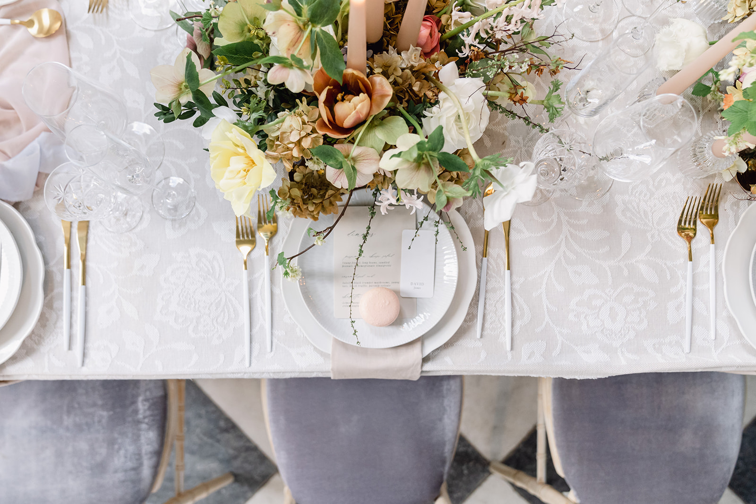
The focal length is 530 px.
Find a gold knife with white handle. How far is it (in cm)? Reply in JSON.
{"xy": [82, 287], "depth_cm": 72.4}
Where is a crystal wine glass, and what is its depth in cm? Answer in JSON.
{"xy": [128, 170], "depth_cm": 68.8}
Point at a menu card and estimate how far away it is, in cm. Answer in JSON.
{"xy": [371, 260], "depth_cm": 72.8}
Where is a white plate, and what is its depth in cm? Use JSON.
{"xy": [431, 335], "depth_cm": 72.9}
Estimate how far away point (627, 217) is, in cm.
75.2
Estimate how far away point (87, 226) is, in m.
0.731
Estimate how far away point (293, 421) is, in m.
0.930
